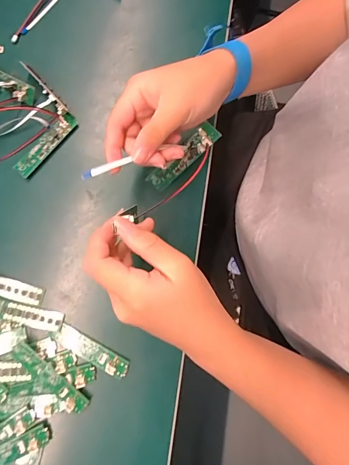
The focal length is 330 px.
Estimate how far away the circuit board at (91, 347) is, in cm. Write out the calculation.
Endpoints: (57, 331), (127, 373)
Physical size ≈ 7.6 cm
Apparent size = sqrt((127 - 57)^2 + (373 - 331)^2) = 82 px
Depth = focal length * physical size / apparent size = 330 * 7.6 / 82 = 30.6 cm
